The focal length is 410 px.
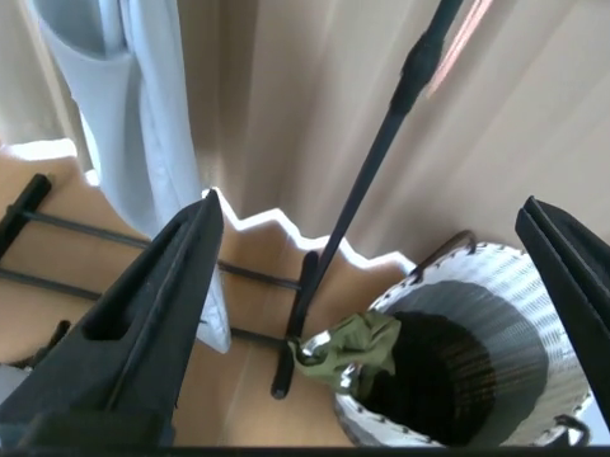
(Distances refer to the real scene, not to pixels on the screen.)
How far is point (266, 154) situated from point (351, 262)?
394mm

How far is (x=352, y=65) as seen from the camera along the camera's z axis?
2.506ft

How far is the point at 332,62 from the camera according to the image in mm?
763

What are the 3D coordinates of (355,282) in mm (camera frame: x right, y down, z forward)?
(144, 153, 1155)

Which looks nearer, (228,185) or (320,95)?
(320,95)

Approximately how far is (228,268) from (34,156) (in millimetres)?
588

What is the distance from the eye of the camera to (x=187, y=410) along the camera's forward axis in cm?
94.0

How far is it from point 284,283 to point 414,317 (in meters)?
0.35

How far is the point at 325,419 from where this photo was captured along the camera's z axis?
38.39 inches

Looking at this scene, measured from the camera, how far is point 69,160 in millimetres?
1156

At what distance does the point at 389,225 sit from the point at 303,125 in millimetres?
406

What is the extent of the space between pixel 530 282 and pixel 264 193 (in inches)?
27.61

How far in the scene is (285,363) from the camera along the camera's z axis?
101.2 centimetres

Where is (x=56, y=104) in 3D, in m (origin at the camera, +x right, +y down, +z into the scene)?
(-0.552, -0.277, 0.962)

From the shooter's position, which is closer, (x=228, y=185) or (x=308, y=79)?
(x=308, y=79)

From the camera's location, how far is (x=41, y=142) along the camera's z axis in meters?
1.09

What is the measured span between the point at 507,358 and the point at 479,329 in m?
0.10

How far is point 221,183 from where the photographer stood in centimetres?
116.8

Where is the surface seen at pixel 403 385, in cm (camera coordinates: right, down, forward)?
(25.7, 40.8, 104.4)

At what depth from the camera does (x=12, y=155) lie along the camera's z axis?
3.720 feet
